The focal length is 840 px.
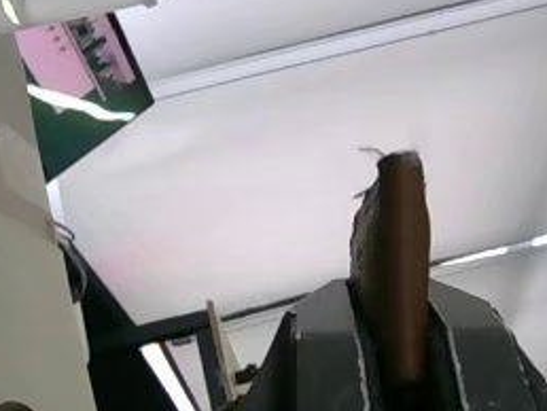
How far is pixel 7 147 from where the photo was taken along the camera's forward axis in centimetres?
61.0

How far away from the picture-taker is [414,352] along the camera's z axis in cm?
7.6

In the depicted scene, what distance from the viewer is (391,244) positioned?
8.0 centimetres

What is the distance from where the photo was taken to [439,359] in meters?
0.074

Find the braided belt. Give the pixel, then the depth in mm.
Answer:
[397, 253], 80 mm
